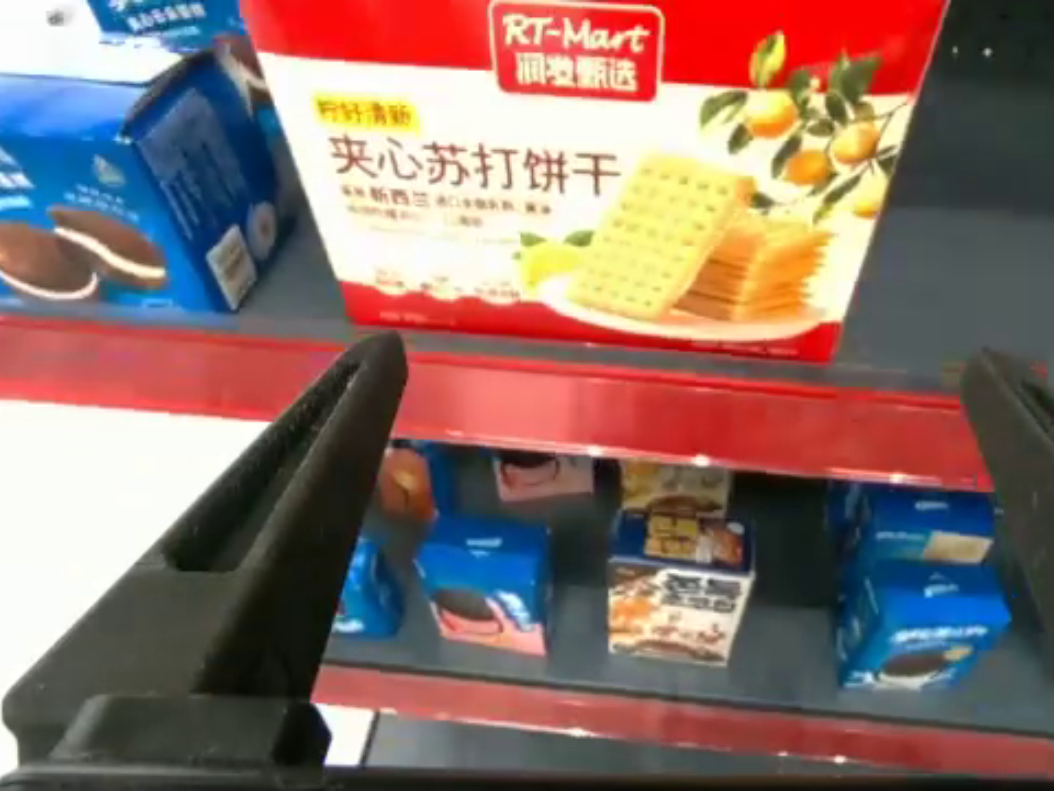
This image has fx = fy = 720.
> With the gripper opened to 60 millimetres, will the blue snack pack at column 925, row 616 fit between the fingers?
No
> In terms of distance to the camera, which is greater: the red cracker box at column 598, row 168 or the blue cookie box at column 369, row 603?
The blue cookie box
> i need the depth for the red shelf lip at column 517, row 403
About 309 millimetres
